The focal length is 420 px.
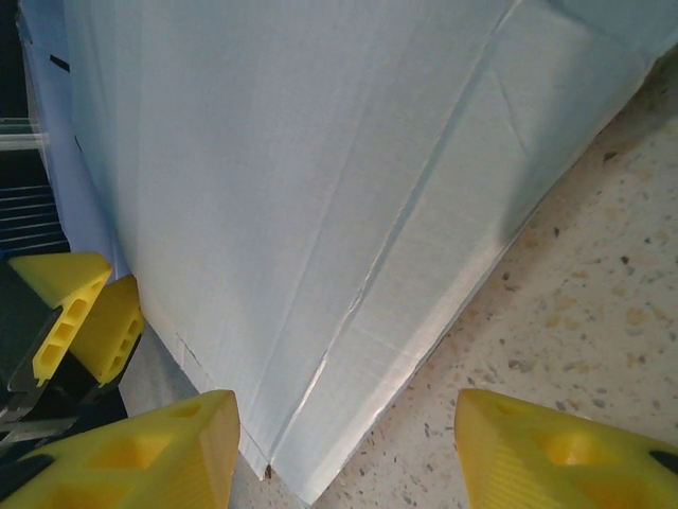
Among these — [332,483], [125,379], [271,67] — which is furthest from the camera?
[125,379]

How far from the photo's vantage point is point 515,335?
9.9 centimetres

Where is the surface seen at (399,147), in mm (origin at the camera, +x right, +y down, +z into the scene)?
(15, -27, 103)

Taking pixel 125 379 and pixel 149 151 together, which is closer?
pixel 149 151

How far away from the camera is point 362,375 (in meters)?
0.135

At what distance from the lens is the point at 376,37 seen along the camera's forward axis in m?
0.099

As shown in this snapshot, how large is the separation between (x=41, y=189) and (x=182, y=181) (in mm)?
704

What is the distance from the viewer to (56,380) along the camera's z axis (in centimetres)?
23.9

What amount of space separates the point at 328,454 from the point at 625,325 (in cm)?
12.0

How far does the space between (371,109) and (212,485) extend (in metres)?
0.091

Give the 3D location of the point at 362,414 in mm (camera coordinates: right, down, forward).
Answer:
(8, 53, 140)

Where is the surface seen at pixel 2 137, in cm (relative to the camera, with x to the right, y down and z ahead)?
(-56.7, -20.4, 68.9)

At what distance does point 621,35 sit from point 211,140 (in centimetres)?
13.2

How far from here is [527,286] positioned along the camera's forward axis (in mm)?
94

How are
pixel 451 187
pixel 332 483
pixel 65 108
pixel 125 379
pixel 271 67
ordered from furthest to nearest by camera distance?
1. pixel 125 379
2. pixel 65 108
3. pixel 332 483
4. pixel 271 67
5. pixel 451 187

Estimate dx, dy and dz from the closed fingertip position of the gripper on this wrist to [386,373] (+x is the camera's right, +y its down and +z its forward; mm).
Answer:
(13, 1, 34)

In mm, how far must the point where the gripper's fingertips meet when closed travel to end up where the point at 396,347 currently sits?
33

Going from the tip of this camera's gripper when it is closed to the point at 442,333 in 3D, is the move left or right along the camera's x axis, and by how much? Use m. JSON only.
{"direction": "right", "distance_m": 0.026}

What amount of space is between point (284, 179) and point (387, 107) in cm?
4.6

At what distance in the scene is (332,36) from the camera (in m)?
0.108

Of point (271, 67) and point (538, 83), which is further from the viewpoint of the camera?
point (271, 67)

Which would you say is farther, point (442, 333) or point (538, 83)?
point (442, 333)

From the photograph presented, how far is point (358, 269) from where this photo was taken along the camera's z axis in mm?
123

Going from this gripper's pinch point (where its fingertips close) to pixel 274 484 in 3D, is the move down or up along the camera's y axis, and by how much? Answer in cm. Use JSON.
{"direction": "down", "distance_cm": 9.2}

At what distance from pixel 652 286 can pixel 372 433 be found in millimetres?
106

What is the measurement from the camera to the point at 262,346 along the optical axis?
0.566 ft

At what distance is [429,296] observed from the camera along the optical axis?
0.109m
